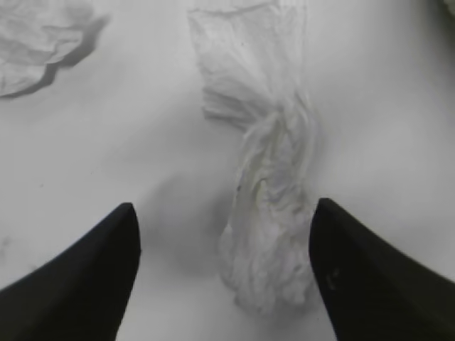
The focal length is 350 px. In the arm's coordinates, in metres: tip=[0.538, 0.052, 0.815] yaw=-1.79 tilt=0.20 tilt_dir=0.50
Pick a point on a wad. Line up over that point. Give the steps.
Wad: at (266, 206)
Going straight down, the gripper lands at: (232, 202)
Error right in the image ≈ 0.014 m
Error up in the image ≈ -0.003 m
Image right, in the arm's axes = (cos(yaw), sin(yaw)) = (cos(-1.79), sin(-1.79)) = (-0.217, -0.976)
Image up, in the arm's axes = (-sin(yaw), cos(yaw)) = (0.976, -0.217)
Move = error right × image right + error up × image up = 0.014 × (-0.217, -0.976) + (-0.003) × (0.976, -0.217) = (-0.006, -0.013) m
Target = tip + move = (0.538, 0.052) + (-0.006, -0.013) = (0.532, 0.039) m
Distance to move = √((-0.006)² + (-0.013)²) = 0.014 m
Lined up before the move (within 0.02 m)? 0.014 < 0.02, so yes
